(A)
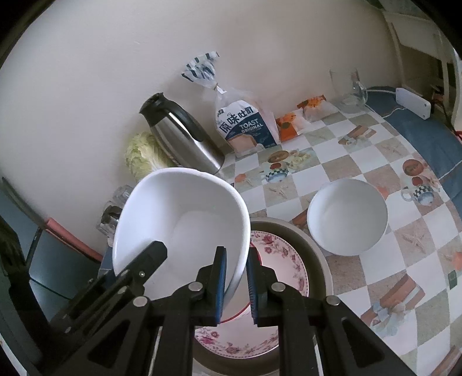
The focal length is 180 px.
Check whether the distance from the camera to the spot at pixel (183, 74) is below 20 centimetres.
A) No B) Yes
A) No
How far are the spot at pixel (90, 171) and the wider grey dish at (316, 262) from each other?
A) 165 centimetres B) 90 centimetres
B) 90 centimetres
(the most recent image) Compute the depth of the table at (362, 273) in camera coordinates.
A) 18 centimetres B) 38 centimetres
A) 18 centimetres
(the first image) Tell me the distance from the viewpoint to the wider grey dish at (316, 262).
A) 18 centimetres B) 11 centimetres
A) 18 centimetres
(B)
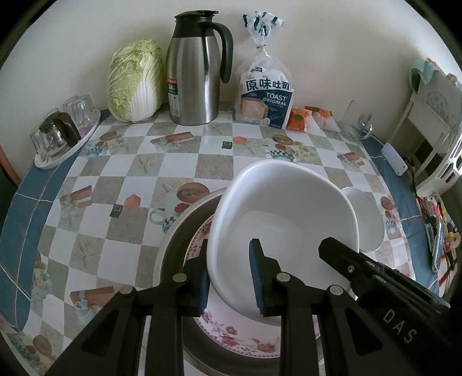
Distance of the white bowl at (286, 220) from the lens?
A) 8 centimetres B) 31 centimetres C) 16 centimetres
C) 16 centimetres
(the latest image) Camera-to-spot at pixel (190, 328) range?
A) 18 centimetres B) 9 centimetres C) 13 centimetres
C) 13 centimetres
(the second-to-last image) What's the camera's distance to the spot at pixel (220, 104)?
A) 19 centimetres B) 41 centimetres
B) 41 centimetres
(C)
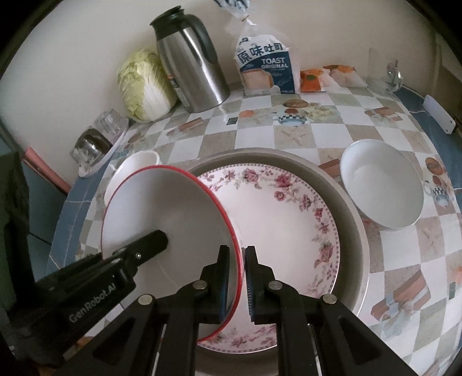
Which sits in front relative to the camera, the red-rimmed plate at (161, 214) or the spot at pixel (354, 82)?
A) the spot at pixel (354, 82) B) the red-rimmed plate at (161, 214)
B) the red-rimmed plate at (161, 214)
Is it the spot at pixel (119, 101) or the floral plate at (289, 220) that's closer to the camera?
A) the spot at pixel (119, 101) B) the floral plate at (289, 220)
B) the floral plate at (289, 220)
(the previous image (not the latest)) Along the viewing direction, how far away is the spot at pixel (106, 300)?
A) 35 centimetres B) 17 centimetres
B) 17 centimetres
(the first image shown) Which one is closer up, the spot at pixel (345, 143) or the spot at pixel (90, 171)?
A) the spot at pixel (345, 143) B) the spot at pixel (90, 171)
A) the spot at pixel (345, 143)
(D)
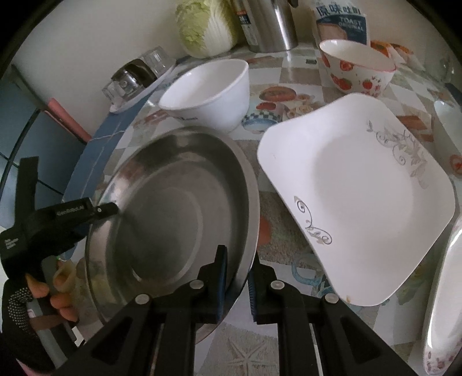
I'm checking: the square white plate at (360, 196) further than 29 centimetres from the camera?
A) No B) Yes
A) No
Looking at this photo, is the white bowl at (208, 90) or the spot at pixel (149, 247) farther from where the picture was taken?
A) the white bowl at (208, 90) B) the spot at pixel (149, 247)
A) the white bowl at (208, 90)
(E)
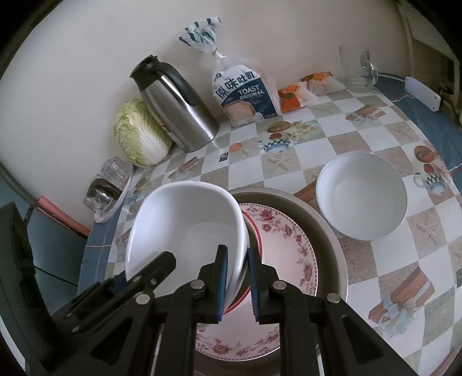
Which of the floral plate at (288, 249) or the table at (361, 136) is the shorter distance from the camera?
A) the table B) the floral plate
B) the floral plate
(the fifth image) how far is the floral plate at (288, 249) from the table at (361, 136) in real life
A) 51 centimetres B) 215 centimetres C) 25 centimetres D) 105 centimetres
C) 25 centimetres
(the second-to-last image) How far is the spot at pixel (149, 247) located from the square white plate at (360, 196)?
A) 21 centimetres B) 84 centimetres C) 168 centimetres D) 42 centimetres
A) 21 centimetres
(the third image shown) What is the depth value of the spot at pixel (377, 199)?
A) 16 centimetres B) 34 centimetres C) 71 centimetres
A) 16 centimetres
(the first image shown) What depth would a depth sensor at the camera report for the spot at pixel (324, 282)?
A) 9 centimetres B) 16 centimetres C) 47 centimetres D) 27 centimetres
B) 16 centimetres
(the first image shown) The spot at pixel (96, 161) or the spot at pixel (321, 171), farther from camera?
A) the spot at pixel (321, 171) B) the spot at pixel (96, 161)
B) the spot at pixel (96, 161)
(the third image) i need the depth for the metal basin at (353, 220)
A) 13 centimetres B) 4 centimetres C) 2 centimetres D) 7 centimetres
A) 13 centimetres
